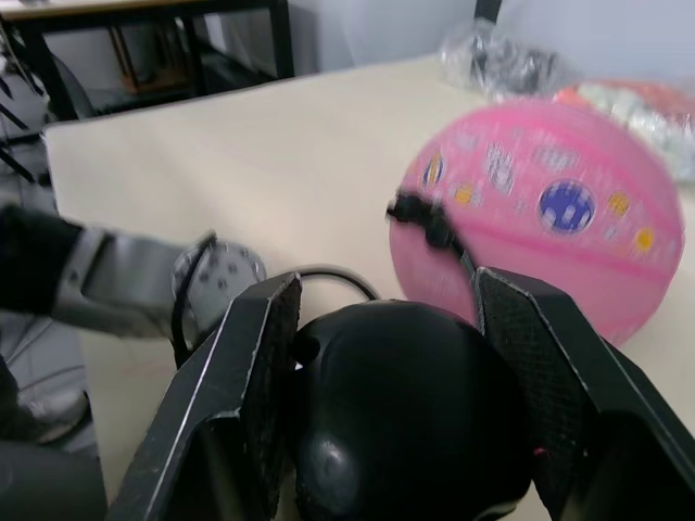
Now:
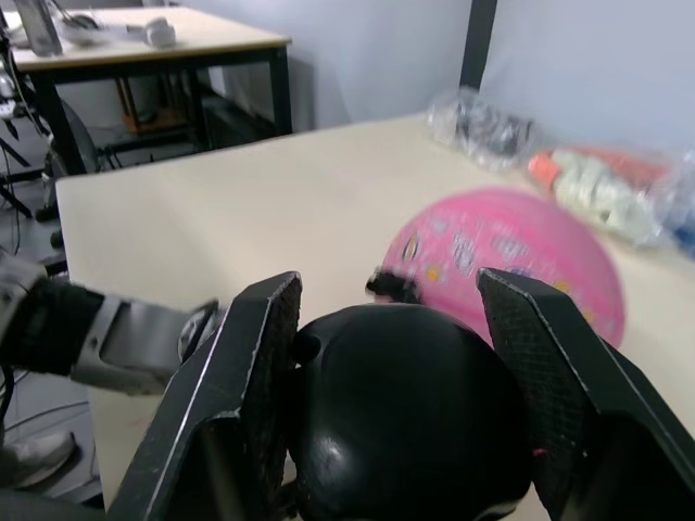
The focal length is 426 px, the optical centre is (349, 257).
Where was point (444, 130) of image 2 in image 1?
[459, 68]
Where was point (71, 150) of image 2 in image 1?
[65, 107]
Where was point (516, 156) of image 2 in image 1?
[538, 93]
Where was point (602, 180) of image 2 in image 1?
[635, 111]
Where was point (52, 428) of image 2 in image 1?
[67, 387]
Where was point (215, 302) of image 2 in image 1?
[212, 235]
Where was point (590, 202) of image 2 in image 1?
hidden
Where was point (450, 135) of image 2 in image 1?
[465, 73]
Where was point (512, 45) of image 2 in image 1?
out of view
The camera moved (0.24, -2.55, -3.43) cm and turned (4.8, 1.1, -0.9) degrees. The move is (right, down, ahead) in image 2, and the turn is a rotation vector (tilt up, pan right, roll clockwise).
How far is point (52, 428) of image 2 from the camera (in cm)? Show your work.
Match in image 1: (67, 387)
Lens distortion: small
With the camera's turn undone = (67, 387) rotated by (-4.8, -1.1, 0.9) degrees = (44, 424)
Parallax in x = 44 - 52 = -8 px, too small to triangulate
Depth by eye ≈ 106.5 cm
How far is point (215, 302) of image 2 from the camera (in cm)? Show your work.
Match in image 1: (212, 235)
Lens distortion: small
With the camera's turn undone = (212, 235) rotated by (-4.8, -1.1, 0.9) degrees = (203, 268)
Parallax in y = 268 - 302 = -34 px
Pixels from centre = 268 - 257 = 11 px
Depth = (focal length · move down - pixels from centre · move ahead) / parallax = (426 · (-2.55) - 11 · (-3.43)) / (-34) = (-1086.3 - (-37.73)) / (-34) = -1048.57 / (-34) = 30.8 cm
